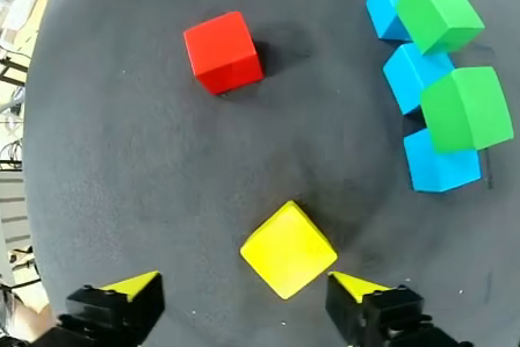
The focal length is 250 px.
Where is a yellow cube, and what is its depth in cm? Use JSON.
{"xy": [288, 252], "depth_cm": 9.6}
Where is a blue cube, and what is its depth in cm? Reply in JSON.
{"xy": [438, 173], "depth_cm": 8.8}
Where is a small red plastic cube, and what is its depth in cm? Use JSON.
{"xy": [221, 49], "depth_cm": 9.9}
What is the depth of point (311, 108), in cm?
12.3
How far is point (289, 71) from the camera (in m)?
0.123
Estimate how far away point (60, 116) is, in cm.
15.0
